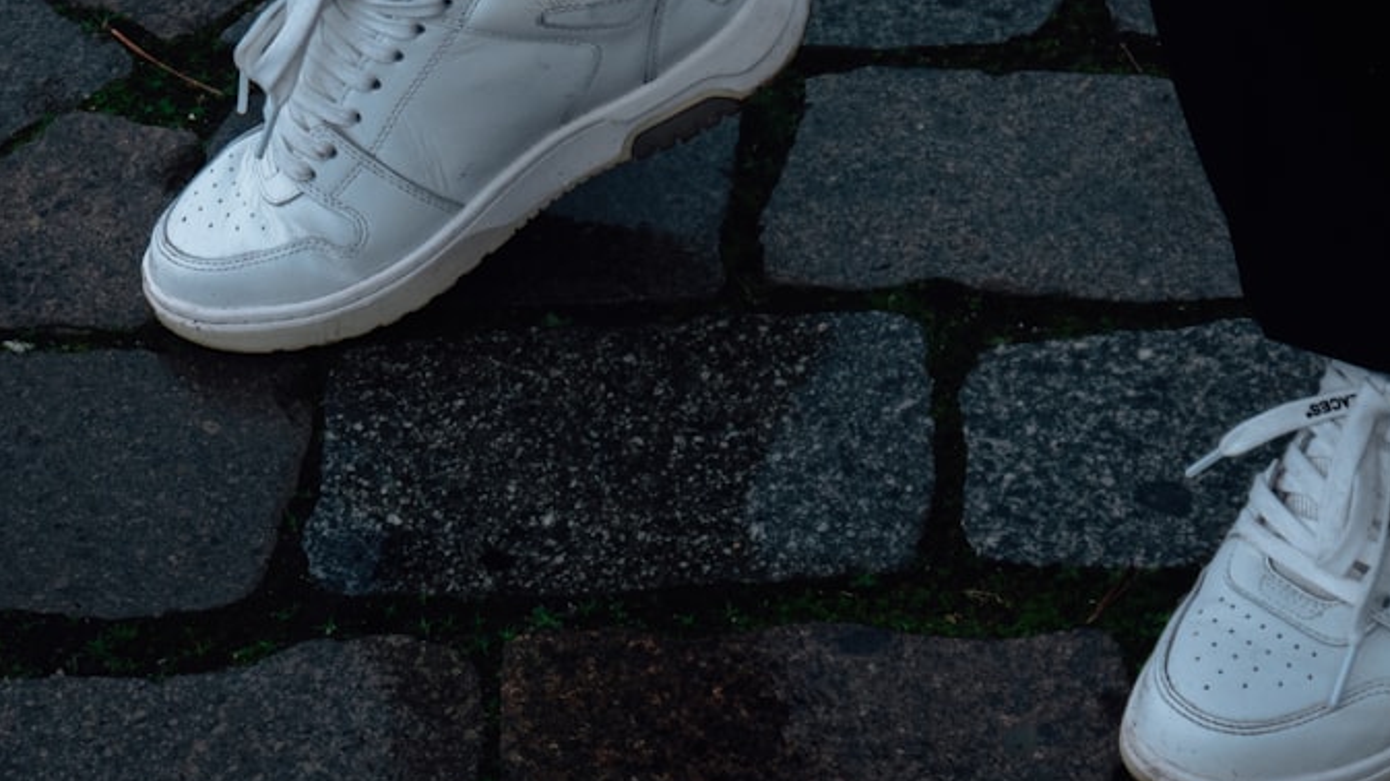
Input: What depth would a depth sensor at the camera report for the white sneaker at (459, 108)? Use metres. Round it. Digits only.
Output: 1.2
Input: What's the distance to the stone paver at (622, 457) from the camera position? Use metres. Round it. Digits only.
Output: 1.2
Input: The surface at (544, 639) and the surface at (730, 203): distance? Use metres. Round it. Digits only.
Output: 0.2
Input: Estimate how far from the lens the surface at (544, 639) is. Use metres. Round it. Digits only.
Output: 1.2
